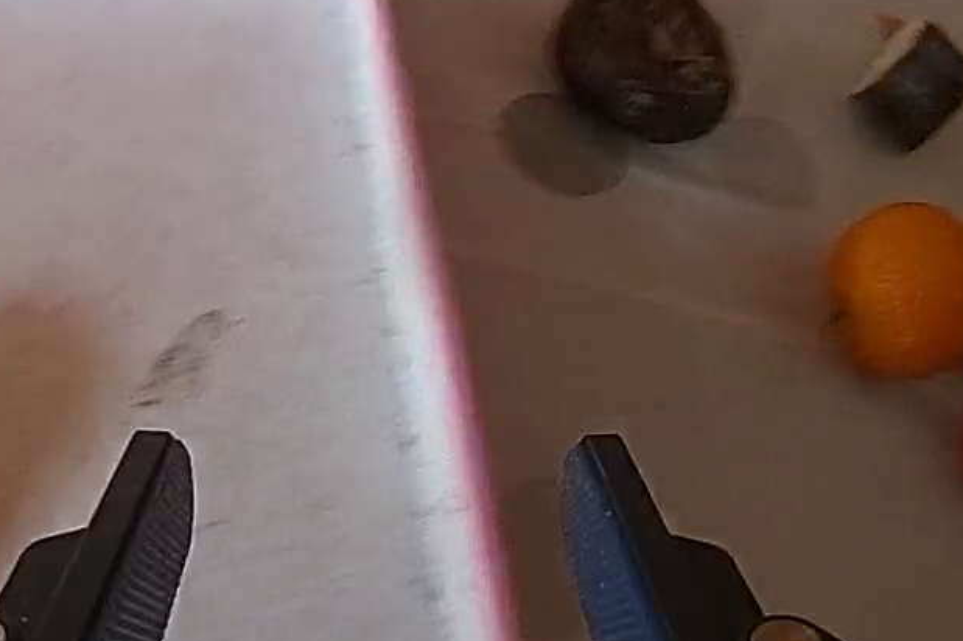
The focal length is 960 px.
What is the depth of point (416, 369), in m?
0.167
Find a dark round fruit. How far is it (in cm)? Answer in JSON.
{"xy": [643, 56], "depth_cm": 20.3}
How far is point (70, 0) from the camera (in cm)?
21.5
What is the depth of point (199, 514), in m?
0.156
